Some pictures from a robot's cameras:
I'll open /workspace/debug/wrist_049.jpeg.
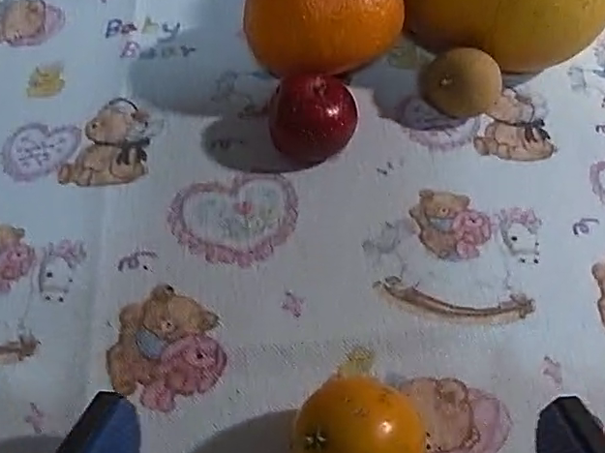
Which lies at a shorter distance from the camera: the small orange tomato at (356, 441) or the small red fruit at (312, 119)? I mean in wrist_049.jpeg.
The small orange tomato.

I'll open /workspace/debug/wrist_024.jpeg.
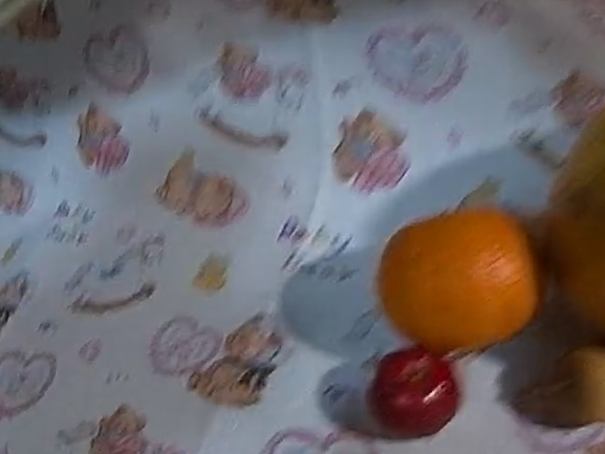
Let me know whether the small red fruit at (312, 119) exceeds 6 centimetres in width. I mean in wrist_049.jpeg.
Nope.

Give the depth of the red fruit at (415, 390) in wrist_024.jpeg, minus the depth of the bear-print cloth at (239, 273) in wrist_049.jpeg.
2.5 centimetres.

